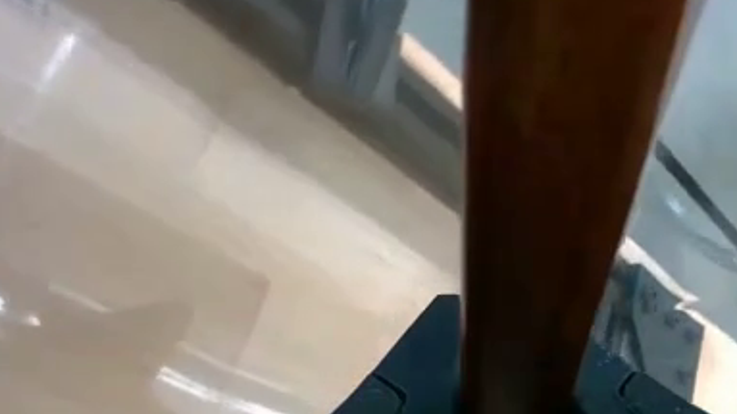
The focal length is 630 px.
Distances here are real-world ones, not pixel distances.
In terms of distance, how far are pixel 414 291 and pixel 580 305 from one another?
14.1 centimetres

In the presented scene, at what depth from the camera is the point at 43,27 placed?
14.7 centimetres

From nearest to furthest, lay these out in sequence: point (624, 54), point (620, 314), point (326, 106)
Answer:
point (624, 54)
point (326, 106)
point (620, 314)

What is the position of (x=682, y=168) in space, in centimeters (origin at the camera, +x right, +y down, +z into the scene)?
(109.2, -13.5, 207.5)

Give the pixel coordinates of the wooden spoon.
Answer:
(566,110)

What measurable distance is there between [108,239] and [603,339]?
0.172m

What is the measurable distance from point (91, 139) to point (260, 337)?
0.063 m

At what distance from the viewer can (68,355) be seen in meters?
0.142

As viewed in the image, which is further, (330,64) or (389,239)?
(389,239)

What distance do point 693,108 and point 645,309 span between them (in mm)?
2264

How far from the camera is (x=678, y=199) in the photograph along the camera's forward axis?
203.3cm

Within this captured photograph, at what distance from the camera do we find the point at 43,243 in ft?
0.466

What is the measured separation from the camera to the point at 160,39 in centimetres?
16.3

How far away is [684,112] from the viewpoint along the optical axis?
2.136 metres

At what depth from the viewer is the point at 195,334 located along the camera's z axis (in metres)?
0.159

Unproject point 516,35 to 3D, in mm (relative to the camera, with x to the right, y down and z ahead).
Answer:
(11, -13, 47)

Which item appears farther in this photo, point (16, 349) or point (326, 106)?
point (326, 106)

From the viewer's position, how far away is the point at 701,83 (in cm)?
224.4
